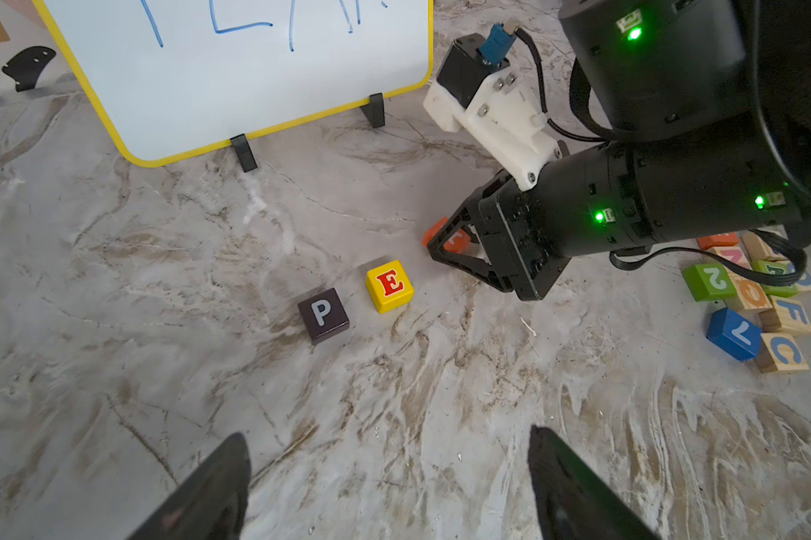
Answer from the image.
### Figure out whether the small whiteboard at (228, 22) lies left or right of the hand.
Easy: left.

### Is the small whiteboard still farther away than 500 millimetres along the line the tool tip is pointing? (yes/no)
no

### distance from fingertips to the wood block at (785, 318)?
The wood block at (785, 318) is 411 millimetres away.

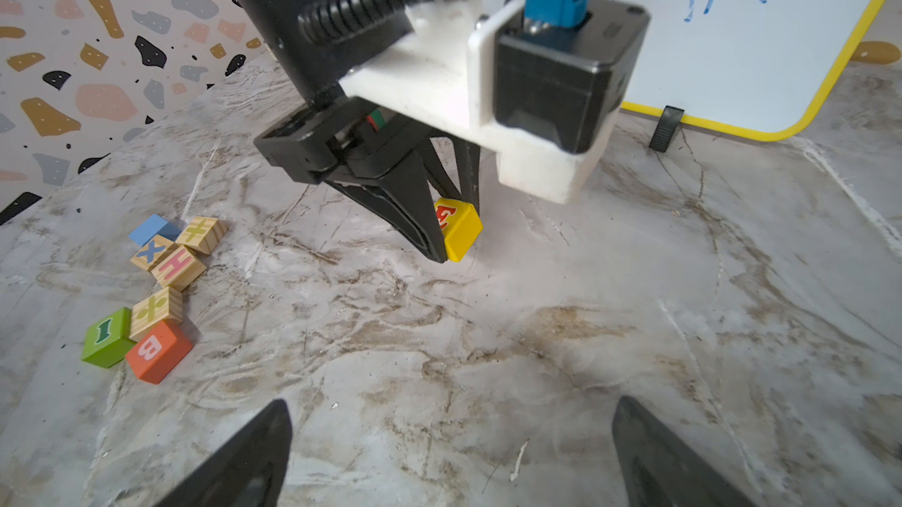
### Figure out whether the plain-wood cube at (200, 236) lies left or right of the hand.
Easy: left.

### Is the wood block at (160, 307) still farther away than 200 millimetres along the line the tool tip is pointing? (yes/no)
no

### distance from fingertips to the whiteboard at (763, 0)?
The whiteboard is 289 millimetres away.

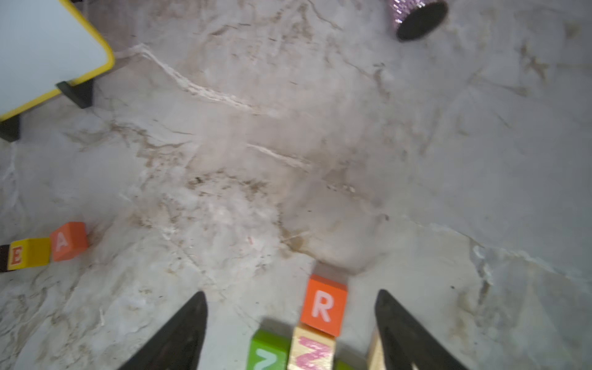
### Figure out whether the small whiteboard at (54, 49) lies left or right of the hand.
Easy: left.

### Is the wood block at (313, 344) still farther away than 40 millimetres along the line the tool tip is pointing? (yes/no)
no

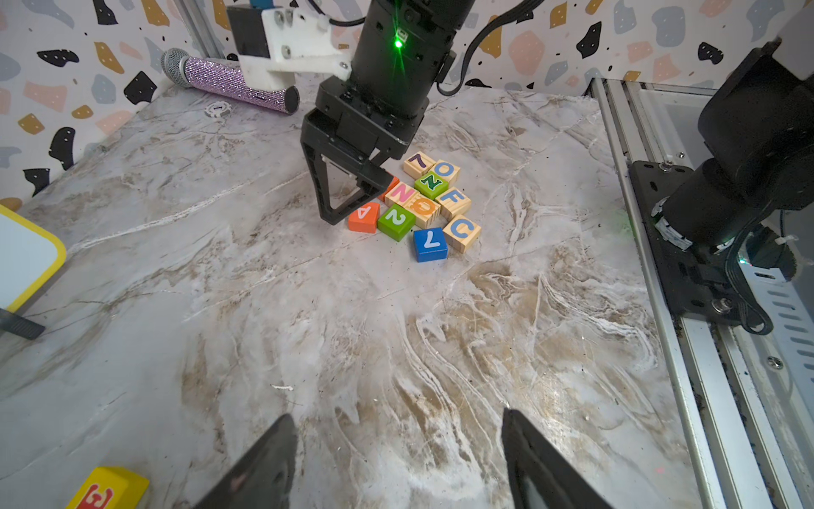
### Figure out whether the blue cube at (430, 241) lies left or right of the hand.
Easy: right.

### Is the plain-wood cube at (419, 163) still farther away than 500 millimetres along the line the tool tip is pointing? (yes/no)
no

